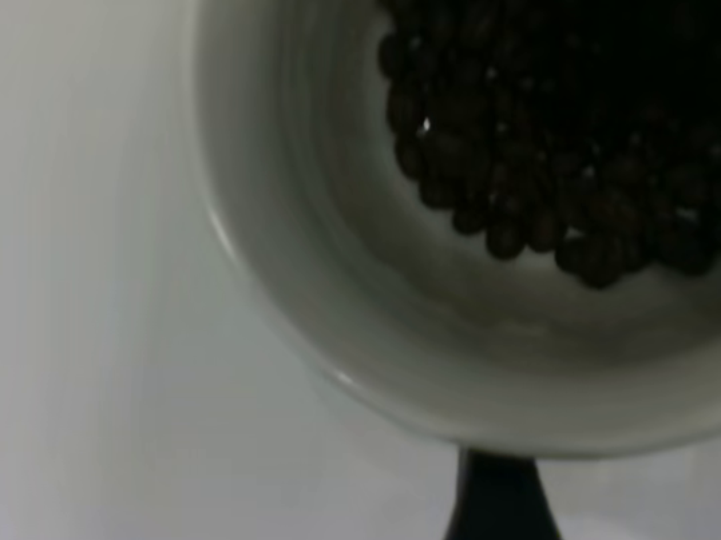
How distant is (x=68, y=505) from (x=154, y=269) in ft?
0.30

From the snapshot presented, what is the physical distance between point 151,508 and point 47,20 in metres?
0.15

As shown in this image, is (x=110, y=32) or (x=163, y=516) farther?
(x=163, y=516)

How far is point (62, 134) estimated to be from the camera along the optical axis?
0.24 metres

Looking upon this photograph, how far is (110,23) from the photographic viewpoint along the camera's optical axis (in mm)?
225

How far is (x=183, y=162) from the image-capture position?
22.5 cm

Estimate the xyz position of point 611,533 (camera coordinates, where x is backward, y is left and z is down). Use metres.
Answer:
(-0.206, -0.062, 0.066)

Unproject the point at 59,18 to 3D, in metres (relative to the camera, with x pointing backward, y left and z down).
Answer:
(-0.231, 0.084, -0.071)

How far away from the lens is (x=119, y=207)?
9.29 inches

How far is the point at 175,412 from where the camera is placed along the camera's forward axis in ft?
0.80

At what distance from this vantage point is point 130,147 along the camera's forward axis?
0.23 m

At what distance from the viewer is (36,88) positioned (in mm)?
236

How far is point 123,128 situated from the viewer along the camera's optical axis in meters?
0.23

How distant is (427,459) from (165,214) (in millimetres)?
147

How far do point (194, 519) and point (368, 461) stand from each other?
0.210 ft

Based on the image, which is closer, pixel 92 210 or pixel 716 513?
pixel 716 513

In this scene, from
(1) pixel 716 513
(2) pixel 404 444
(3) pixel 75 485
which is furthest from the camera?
(3) pixel 75 485

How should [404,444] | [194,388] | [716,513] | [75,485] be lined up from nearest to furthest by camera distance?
[716,513] < [404,444] < [194,388] < [75,485]

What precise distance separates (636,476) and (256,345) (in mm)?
104

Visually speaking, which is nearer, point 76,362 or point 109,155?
point 109,155

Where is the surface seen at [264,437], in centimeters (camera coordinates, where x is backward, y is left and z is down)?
(-23.6, 2.8, 4.8)

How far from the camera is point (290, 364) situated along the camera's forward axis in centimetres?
22.8

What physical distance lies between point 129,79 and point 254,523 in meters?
0.13
